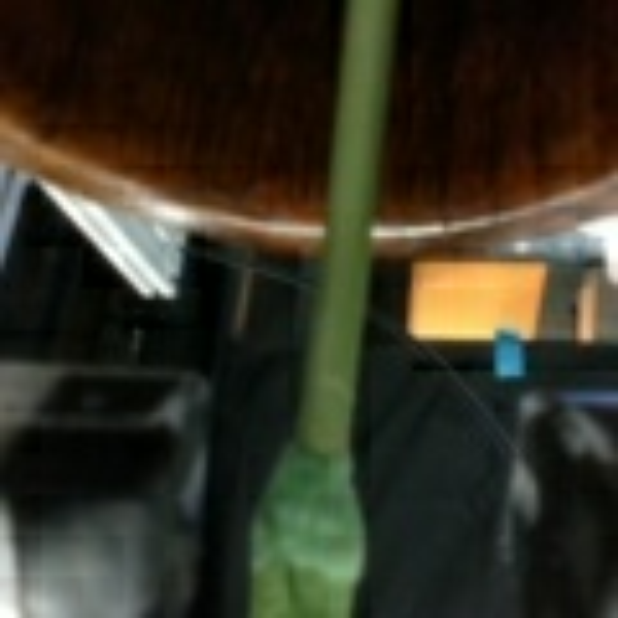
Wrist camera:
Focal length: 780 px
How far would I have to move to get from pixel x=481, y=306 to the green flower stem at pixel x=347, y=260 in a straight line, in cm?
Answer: approximately 227.4 cm
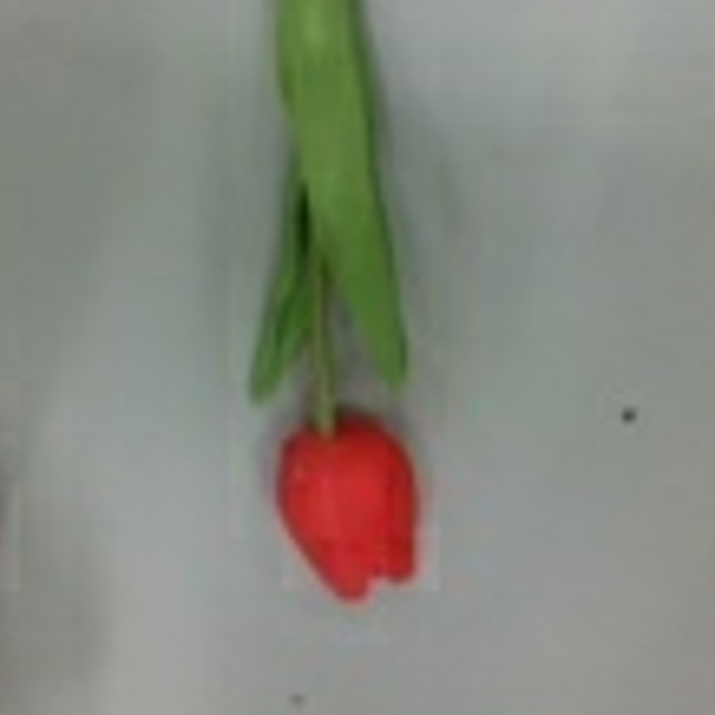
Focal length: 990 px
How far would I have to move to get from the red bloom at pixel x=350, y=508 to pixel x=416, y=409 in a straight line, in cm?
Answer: approximately 3.4 cm
